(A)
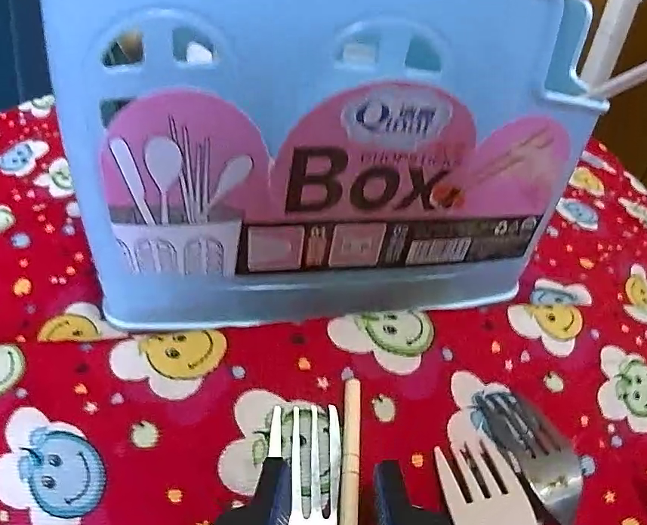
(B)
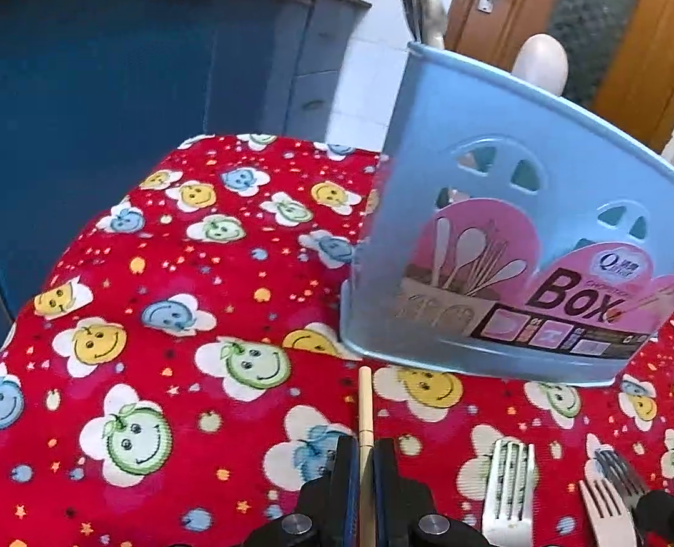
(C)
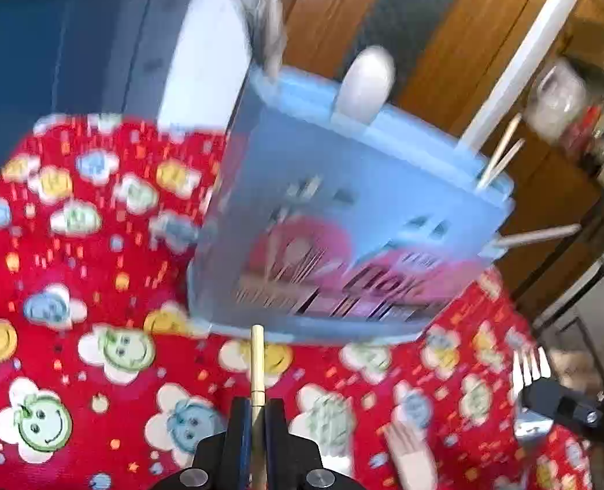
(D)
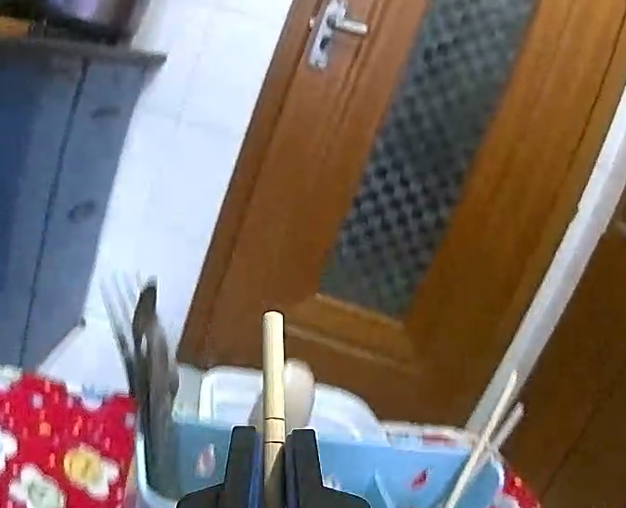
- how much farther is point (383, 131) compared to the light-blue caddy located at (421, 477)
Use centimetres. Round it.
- From the camera, point (383, 131) is more distant than the light-blue caddy located at (421, 477) by 109 cm.
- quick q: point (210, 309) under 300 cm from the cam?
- Yes
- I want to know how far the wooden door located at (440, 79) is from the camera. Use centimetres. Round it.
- The photo places the wooden door located at (440, 79) at a depth of 134 cm.
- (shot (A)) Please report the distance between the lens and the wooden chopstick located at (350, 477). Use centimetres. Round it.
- The distance between the camera and the wooden chopstick located at (350, 477) comes out to 12 cm.
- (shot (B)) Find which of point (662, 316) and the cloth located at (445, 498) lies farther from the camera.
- Given point (662, 316) and the cloth located at (445, 498), the farther one from the lens is point (662, 316).
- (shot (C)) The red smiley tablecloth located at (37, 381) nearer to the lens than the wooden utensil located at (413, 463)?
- Yes
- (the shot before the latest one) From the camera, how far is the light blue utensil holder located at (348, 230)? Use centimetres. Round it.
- The light blue utensil holder located at (348, 230) sits 17 cm from the camera.
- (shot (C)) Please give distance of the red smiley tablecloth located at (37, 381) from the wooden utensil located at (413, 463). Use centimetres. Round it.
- Taking depth into account, the red smiley tablecloth located at (37, 381) and the wooden utensil located at (413, 463) are 21 cm apart.
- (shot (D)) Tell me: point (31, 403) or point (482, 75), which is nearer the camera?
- Comparing point (31, 403) and point (482, 75), the smaller distance from the camera belongs to point (31, 403).
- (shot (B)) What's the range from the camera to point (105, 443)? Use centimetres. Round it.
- In camera coordinates, point (105, 443) has a depth of 12 cm.
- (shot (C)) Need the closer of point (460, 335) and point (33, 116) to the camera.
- From the camera's viewpoint, the closer of point (460, 335) and point (33, 116) is point (460, 335).
